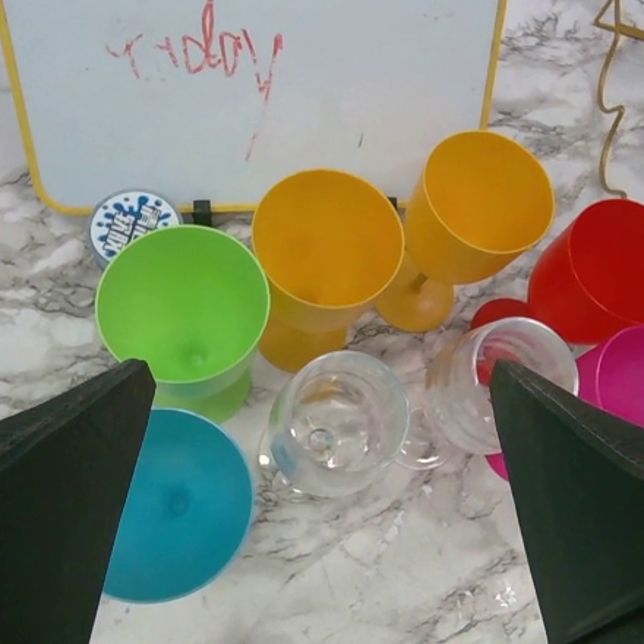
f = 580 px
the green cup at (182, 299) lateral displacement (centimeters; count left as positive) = 9.3
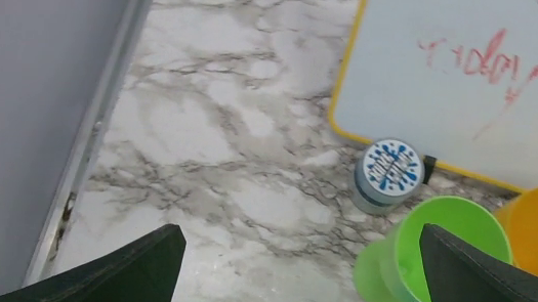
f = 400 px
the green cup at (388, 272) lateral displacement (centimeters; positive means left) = -5.7
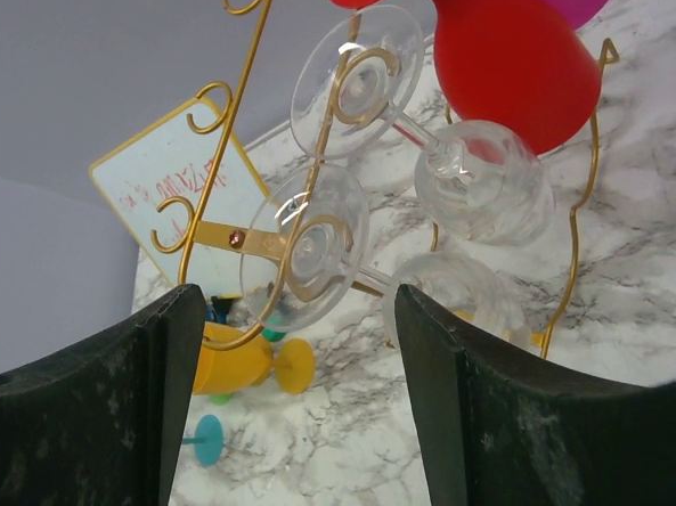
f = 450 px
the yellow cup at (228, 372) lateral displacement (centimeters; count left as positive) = 8.9
